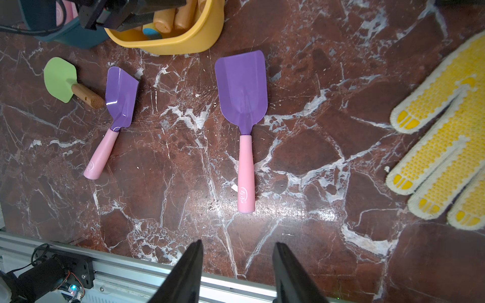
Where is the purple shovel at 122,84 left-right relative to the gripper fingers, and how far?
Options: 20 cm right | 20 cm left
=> 20 cm left
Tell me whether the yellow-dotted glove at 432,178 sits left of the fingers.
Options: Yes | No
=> No
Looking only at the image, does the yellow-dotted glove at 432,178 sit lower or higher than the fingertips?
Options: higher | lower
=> higher
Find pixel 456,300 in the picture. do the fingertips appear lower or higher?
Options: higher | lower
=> higher
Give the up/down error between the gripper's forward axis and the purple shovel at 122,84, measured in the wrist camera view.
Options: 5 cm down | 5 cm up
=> 5 cm up
